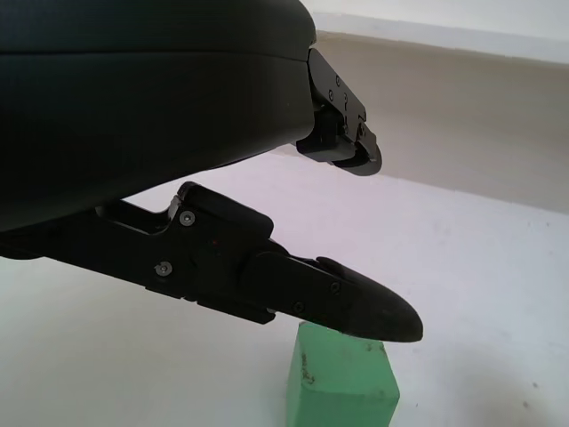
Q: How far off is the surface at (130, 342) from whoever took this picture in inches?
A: 10.2 inches
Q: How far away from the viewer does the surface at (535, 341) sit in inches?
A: 11.0 inches
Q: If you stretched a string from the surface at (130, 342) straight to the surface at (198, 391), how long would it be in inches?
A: 2.6 inches
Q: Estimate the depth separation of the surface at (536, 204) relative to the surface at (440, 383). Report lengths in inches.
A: 9.1 inches
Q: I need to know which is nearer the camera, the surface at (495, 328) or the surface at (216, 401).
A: the surface at (216, 401)
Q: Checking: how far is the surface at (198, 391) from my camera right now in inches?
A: 9.2 inches
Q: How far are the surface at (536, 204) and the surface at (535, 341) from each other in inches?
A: 10.5 inches
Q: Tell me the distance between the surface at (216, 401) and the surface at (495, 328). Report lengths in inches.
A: 9.0 inches
